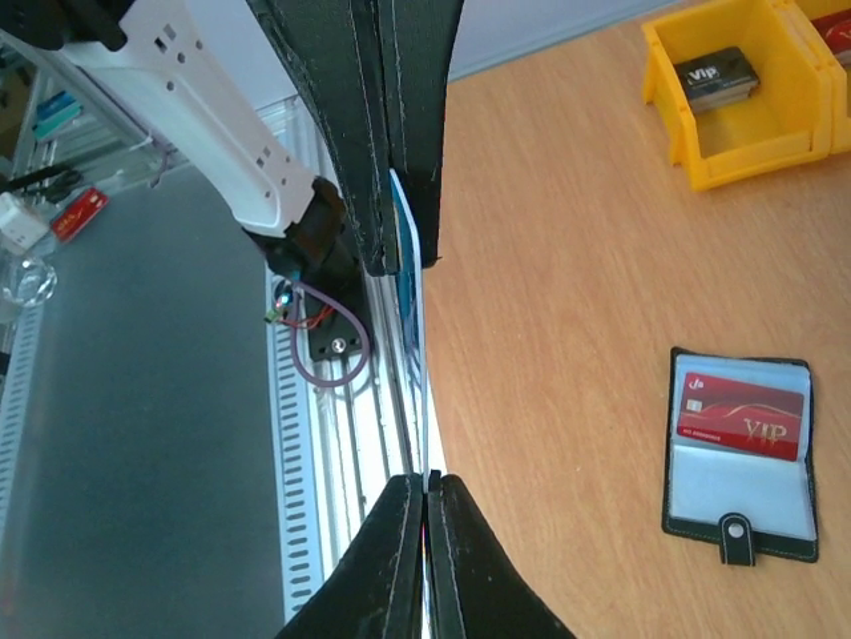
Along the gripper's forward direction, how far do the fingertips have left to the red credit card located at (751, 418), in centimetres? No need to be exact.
27 cm
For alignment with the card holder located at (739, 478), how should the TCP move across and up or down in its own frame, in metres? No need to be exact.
0.25 m to the right / 0.22 m down
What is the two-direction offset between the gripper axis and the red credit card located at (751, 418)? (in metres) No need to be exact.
0.26 m to the right / 0.18 m down
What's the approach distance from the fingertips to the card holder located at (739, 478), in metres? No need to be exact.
0.24 m
